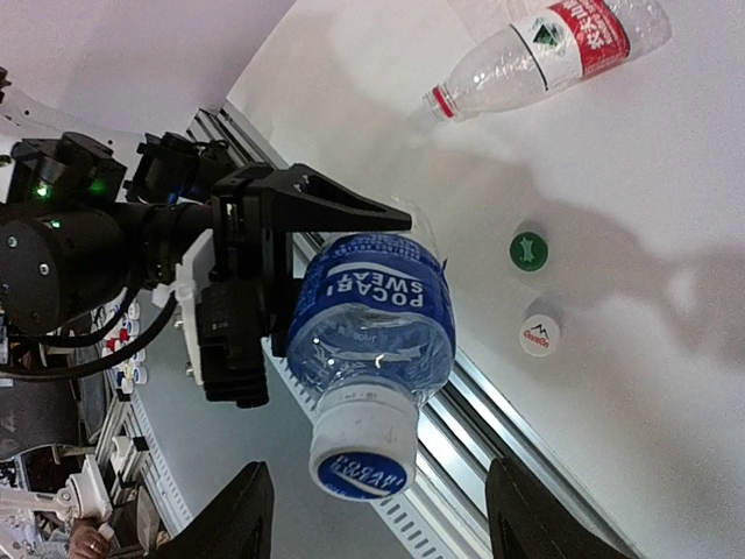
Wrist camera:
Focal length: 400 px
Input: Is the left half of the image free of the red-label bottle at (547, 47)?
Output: yes
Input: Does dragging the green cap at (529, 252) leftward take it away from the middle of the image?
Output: no
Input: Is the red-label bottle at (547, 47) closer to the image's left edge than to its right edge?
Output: no
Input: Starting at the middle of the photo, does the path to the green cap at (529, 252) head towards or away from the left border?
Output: away from
